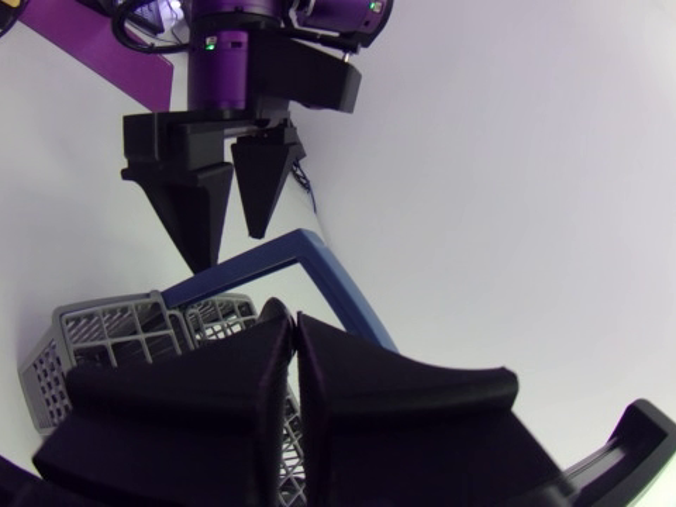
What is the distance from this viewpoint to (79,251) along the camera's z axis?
0.215m

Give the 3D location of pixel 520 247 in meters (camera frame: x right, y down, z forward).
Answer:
(0.431, -0.010, 0.668)

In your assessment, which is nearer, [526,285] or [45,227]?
[45,227]

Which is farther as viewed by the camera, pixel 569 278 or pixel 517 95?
pixel 517 95

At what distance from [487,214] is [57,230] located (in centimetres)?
81.3

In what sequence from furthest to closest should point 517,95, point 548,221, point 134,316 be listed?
point 517,95 > point 548,221 > point 134,316

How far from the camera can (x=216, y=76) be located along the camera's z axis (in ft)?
0.495

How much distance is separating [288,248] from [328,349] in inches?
2.66

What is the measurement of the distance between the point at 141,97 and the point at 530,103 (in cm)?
94.5

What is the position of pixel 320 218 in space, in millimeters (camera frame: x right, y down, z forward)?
(-52, -102, 949)

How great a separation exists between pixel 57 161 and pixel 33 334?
0.594 ft

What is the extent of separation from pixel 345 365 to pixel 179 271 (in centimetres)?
33.1

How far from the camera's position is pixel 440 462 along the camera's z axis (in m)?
0.037

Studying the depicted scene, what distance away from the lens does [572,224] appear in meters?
0.612

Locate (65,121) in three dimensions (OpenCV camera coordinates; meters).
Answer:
(-0.301, -0.147, 0.239)

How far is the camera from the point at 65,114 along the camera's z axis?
0.789 ft

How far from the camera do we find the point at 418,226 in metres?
0.804

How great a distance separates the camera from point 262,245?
134 millimetres

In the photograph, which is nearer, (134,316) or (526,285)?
(134,316)

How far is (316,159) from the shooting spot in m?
1.026

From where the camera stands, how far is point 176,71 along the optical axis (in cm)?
55.6

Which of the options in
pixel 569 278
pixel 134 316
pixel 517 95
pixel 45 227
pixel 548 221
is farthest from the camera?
pixel 517 95

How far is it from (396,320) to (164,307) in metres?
0.670
